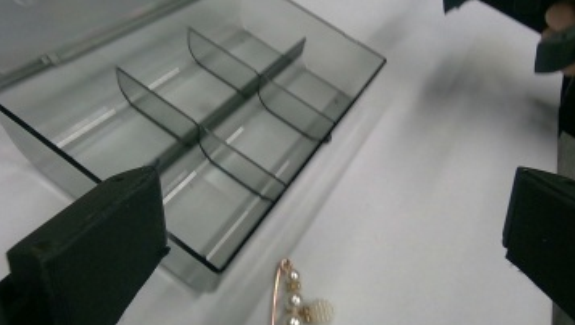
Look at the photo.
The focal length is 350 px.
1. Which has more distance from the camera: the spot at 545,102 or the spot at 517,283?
the spot at 545,102
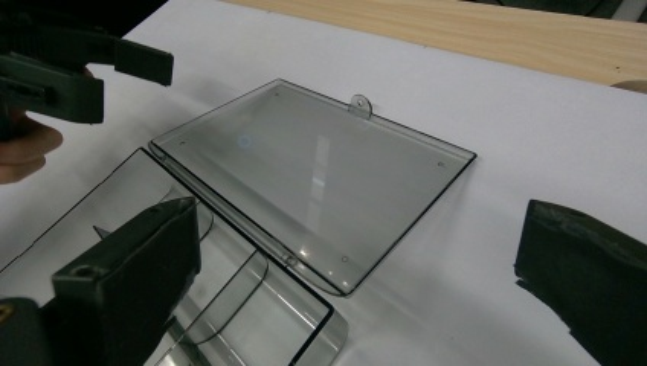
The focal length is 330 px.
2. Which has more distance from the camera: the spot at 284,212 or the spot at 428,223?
the spot at 284,212
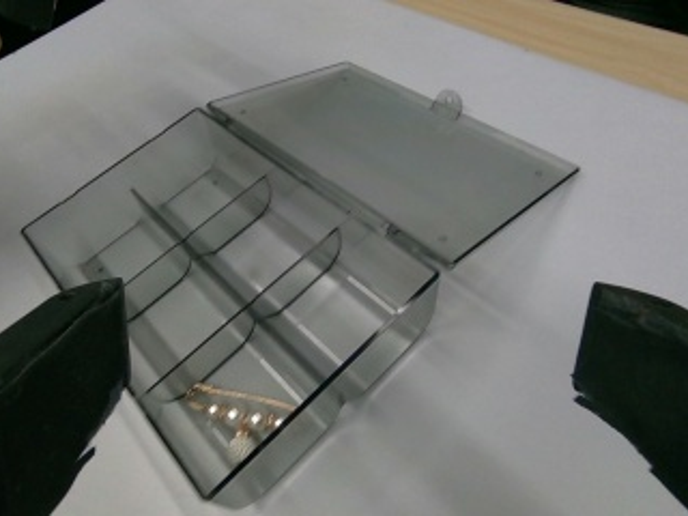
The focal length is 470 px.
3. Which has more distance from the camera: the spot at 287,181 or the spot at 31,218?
the spot at 31,218
